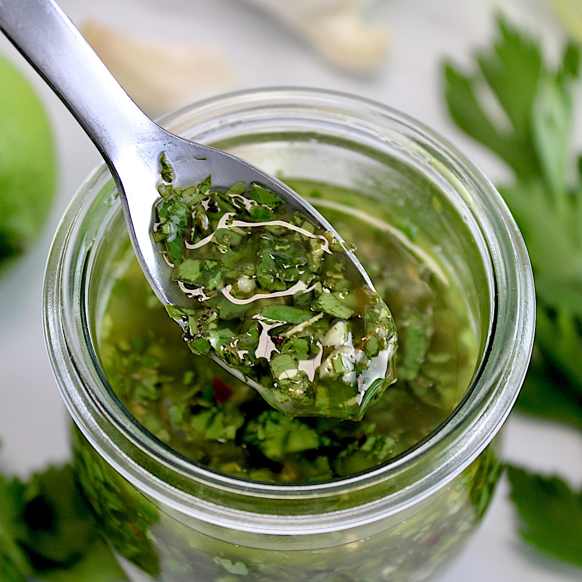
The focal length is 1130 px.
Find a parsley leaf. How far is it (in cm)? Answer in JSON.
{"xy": [281, 434], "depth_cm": 16.5}
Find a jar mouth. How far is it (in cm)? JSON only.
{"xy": [379, 478], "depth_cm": 14.8}
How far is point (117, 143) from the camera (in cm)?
16.4
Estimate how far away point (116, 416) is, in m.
0.153
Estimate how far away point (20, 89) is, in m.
0.222
